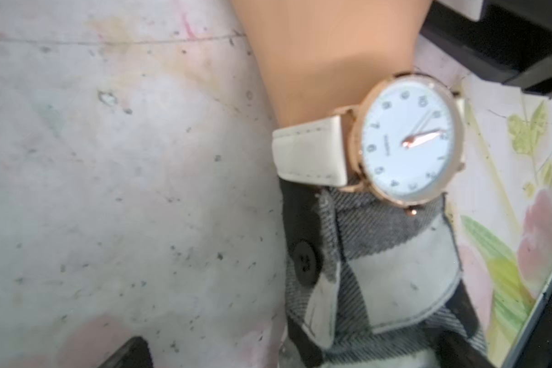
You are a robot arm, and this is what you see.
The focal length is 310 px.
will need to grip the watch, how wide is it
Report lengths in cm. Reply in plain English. The width of the watch is 2.9 centimeters.
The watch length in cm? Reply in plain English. Judging from the image, the watch is about 4.4 centimeters long.
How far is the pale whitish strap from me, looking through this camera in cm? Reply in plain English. The distance between the lens and the pale whitish strap is 8.8 centimeters.
